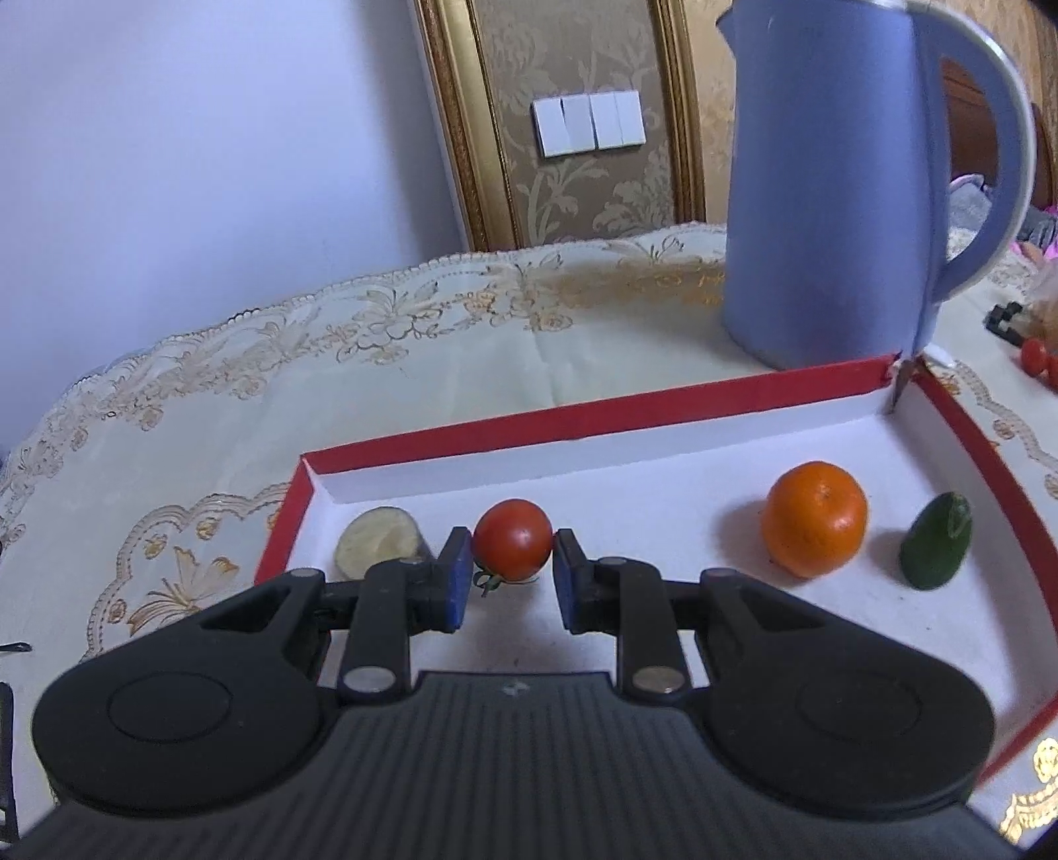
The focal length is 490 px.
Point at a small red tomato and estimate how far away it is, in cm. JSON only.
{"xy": [512, 534], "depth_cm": 13.9}
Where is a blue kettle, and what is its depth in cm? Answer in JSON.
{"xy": [833, 192], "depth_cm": 19.3}
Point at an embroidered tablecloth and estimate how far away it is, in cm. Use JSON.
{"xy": [396, 357], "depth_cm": 35.2}
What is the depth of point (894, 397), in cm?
20.9
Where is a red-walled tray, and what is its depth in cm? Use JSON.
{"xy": [595, 413], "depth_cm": 21.8}
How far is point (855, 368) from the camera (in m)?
0.20
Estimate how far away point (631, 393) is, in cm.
27.5
